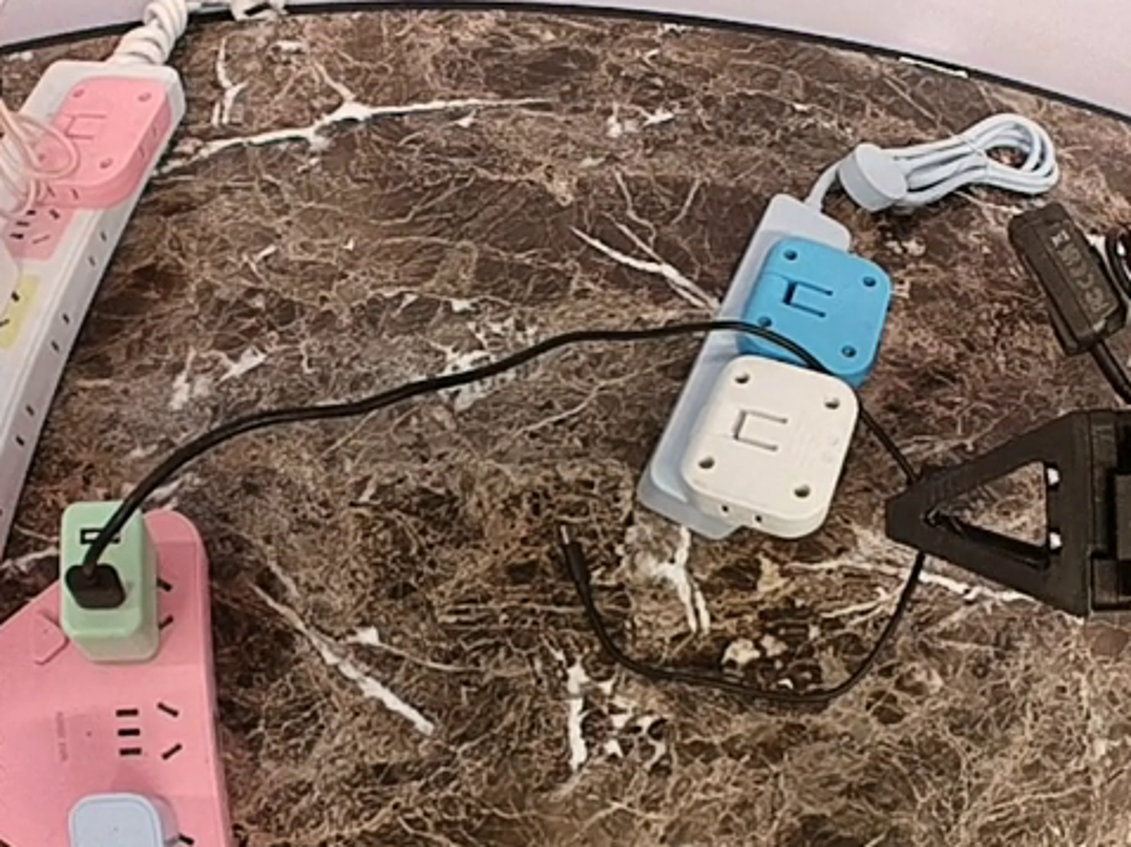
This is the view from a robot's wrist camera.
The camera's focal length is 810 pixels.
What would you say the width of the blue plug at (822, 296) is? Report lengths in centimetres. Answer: I'd put it at 5.8 centimetres.
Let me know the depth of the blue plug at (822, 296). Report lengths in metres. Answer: Close to 0.328 metres.
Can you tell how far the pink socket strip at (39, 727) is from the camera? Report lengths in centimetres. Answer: About 19.9 centimetres.
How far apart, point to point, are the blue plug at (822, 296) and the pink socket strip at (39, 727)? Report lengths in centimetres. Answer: The distance is about 33.4 centimetres.
